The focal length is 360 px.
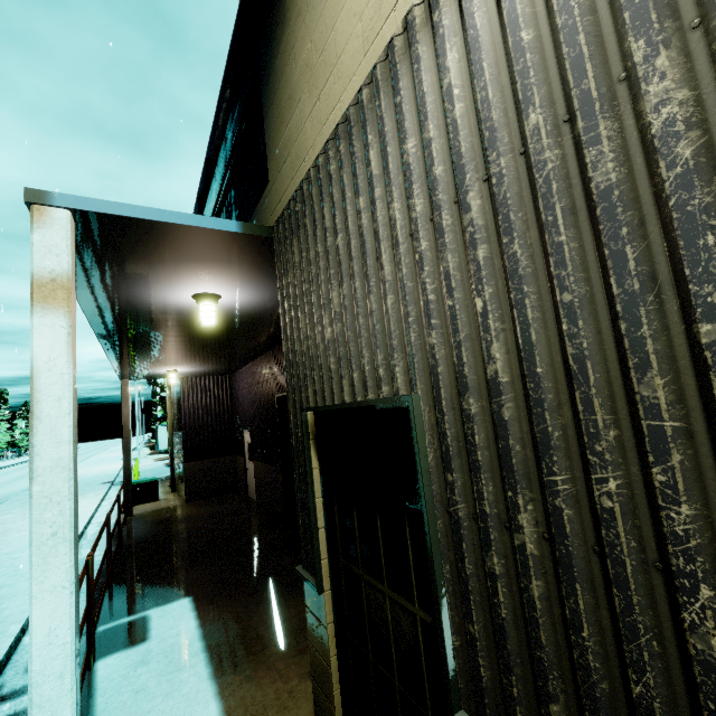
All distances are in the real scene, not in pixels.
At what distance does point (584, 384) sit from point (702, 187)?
60 cm

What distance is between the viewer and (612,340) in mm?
1098

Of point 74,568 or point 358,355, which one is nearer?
point 358,355

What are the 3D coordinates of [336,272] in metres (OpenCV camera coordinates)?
(-0.16, -0.63, 2.63)

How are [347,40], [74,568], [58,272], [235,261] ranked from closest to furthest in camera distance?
[347,40] → [74,568] → [58,272] → [235,261]

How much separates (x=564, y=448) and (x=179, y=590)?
7.81 metres

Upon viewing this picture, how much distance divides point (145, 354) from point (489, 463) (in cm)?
969

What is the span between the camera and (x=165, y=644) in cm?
502

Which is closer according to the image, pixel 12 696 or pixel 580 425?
pixel 580 425

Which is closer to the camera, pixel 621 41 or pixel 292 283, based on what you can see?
pixel 621 41

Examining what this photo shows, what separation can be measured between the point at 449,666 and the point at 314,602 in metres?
1.83

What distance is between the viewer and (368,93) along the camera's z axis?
7.20 ft

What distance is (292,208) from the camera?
333cm

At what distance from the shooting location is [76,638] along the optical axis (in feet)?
8.66

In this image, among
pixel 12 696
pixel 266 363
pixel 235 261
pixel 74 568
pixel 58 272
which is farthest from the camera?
pixel 266 363

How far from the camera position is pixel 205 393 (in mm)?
14828

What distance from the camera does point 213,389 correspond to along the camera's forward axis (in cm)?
1500

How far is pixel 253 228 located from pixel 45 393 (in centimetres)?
230

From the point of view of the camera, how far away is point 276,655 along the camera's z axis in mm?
4539

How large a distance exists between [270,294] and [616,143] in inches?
201

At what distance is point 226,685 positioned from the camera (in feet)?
13.5

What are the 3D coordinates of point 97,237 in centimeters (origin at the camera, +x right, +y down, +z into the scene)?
(-251, -116, 346)

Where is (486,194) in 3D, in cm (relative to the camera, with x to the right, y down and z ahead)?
(53, -68, 148)
